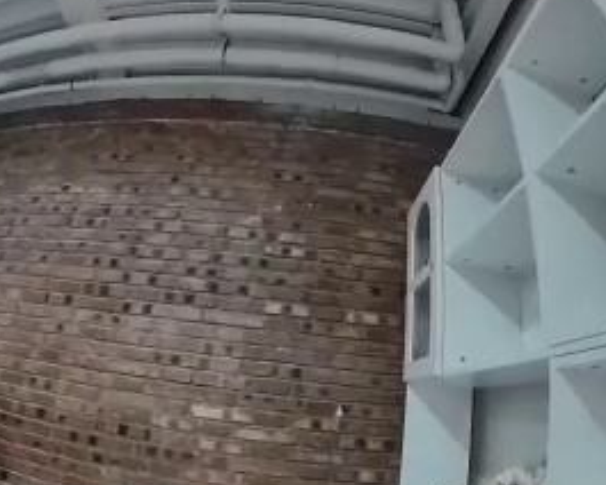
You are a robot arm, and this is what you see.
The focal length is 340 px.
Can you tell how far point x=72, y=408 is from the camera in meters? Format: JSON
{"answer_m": 1.09}
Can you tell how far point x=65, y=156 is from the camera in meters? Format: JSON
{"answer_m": 1.59}
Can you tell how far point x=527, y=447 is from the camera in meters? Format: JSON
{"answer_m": 0.73}
